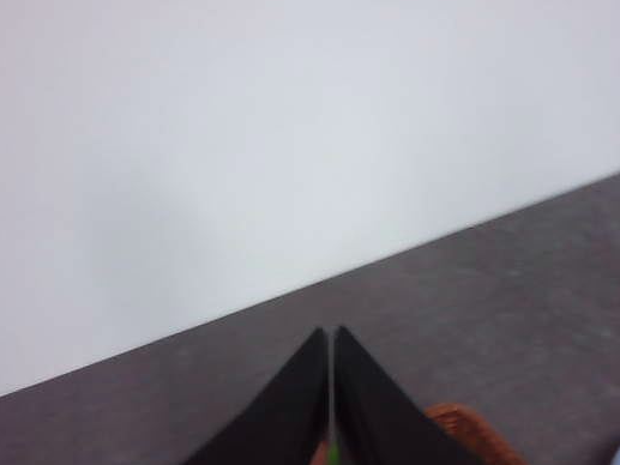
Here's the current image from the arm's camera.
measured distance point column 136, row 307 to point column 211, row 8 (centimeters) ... 39.0
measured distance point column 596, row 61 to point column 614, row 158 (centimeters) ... 21.4
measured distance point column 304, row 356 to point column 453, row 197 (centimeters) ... 80.4
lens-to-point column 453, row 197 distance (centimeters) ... 87.1
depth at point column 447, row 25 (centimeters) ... 73.2
